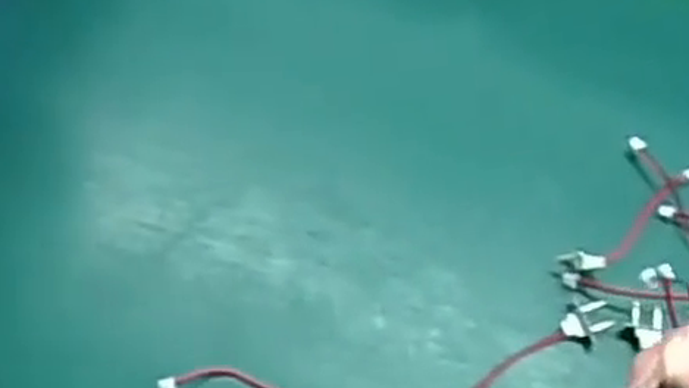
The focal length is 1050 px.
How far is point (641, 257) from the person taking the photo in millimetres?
347

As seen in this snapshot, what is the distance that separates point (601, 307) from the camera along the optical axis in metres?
0.330

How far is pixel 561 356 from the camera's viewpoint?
0.329 m

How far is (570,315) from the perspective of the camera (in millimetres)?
328
